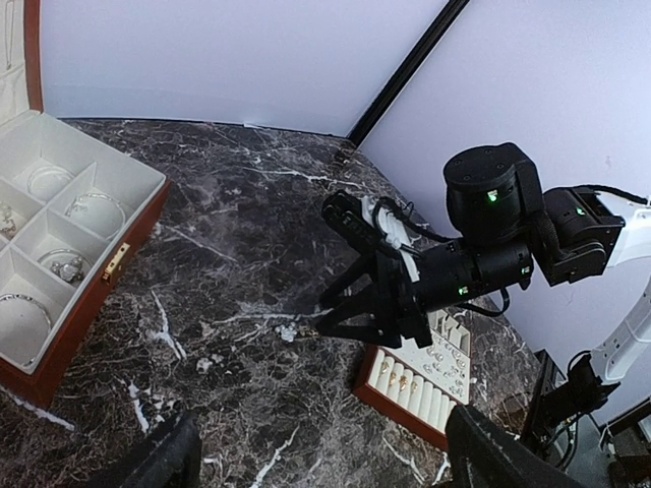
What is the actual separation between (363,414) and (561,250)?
241 mm

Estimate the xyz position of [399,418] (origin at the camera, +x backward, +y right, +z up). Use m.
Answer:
(-0.331, 0.087, -0.183)

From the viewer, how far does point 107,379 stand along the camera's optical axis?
0.22 metres

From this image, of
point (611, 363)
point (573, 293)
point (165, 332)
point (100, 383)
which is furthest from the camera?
point (573, 293)

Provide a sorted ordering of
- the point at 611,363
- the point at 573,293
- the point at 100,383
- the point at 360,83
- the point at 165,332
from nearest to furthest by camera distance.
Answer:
the point at 100,383 → the point at 165,332 → the point at 611,363 → the point at 573,293 → the point at 360,83

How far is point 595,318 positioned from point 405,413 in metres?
0.60

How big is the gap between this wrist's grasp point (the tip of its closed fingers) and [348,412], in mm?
252

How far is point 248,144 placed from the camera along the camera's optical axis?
0.57 metres

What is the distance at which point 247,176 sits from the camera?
50.1cm

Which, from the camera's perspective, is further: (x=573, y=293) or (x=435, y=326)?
(x=573, y=293)

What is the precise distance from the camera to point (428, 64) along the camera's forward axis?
764 mm

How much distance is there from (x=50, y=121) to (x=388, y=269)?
0.36 m

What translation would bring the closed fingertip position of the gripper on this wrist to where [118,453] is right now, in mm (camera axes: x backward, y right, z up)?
(-93, -141, -91)

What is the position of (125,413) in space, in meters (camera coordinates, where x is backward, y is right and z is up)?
(-0.209, -0.140, -0.123)

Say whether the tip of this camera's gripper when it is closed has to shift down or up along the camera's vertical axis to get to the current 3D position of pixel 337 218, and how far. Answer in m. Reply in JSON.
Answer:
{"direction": "up", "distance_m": 0.074}

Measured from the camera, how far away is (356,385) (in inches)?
13.17

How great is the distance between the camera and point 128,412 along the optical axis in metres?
0.21

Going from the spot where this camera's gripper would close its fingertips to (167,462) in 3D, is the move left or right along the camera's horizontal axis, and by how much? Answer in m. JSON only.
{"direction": "left", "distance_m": 0.040}

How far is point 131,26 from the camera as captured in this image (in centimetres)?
35.8

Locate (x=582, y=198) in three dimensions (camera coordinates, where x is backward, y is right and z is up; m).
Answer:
(-0.254, 0.243, 0.043)

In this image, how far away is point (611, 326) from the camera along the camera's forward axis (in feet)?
1.87

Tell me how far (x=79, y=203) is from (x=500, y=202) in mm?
379

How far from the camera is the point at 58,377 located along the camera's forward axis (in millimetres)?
186

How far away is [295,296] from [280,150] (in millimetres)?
320

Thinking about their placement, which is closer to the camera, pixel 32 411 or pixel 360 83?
pixel 32 411

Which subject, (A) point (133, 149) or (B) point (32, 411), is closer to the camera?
(B) point (32, 411)

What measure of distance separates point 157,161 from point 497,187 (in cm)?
39.3
